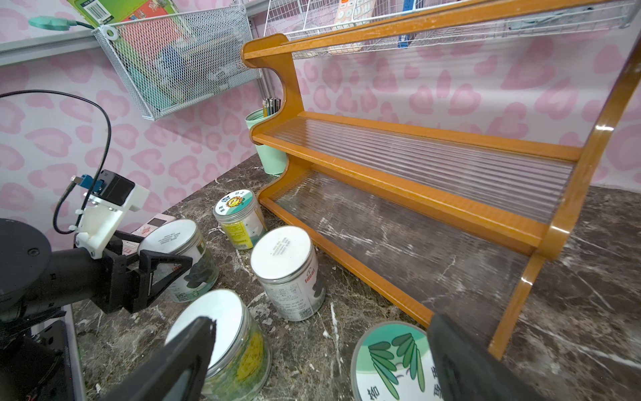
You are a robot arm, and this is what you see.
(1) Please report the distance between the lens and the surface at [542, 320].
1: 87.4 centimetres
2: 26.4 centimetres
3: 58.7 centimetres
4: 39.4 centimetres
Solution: 2
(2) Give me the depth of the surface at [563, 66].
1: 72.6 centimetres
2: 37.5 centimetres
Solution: 2
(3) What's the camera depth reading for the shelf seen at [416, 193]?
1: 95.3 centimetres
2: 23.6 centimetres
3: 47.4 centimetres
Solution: 2
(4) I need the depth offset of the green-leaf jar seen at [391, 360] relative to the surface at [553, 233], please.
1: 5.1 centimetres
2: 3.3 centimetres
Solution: 2
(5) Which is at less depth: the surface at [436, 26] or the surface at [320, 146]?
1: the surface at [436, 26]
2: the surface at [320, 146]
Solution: 1
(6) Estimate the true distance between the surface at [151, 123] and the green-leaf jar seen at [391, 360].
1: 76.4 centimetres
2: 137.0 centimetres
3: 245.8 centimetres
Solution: 1
